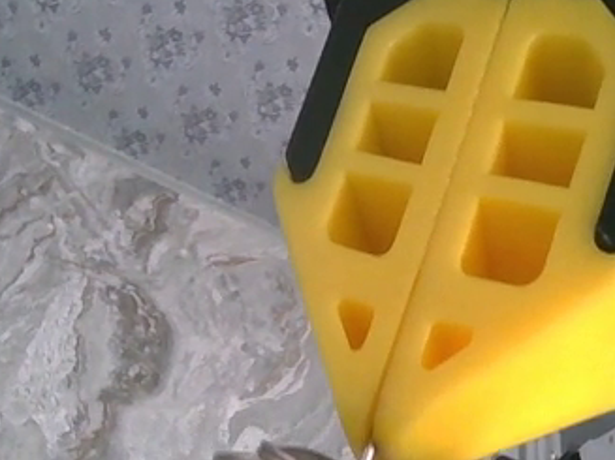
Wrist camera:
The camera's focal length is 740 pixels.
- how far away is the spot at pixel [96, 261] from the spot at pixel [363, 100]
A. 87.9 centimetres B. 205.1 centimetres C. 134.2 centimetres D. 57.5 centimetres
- D. 57.5 centimetres
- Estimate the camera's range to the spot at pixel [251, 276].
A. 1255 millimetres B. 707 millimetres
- B. 707 millimetres
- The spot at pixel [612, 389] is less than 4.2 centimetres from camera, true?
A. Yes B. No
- B. No
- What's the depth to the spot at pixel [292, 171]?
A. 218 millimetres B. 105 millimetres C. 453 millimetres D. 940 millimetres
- B. 105 millimetres
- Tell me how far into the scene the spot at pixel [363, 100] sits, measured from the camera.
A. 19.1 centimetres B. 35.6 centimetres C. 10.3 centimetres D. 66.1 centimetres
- C. 10.3 centimetres
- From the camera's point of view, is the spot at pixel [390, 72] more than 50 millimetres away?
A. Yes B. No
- A. Yes
